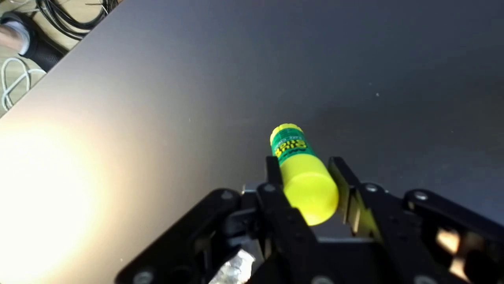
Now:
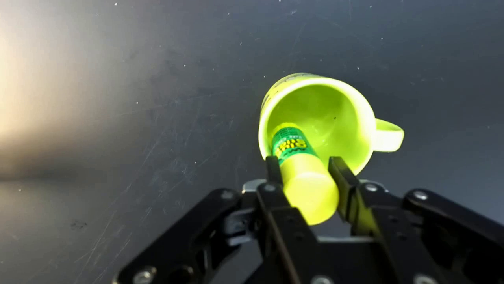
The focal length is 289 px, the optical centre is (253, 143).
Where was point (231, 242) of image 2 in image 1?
on the gripper
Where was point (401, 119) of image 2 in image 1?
out of view
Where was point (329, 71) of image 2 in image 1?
out of view
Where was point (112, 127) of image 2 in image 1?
hidden
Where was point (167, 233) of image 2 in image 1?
on the gripper
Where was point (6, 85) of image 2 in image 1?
hidden
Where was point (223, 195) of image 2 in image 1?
on the gripper
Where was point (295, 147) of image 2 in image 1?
moved
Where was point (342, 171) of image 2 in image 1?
on the gripper
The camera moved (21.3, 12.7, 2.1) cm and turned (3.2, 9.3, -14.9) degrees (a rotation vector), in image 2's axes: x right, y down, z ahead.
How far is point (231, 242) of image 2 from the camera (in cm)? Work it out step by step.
Match in image 1: it moves with the camera, so can't triangulate
Depth ≈ 12.0 cm
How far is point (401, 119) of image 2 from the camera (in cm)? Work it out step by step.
Match in image 1: out of view, so can't triangulate
Depth ≈ 30.8 cm
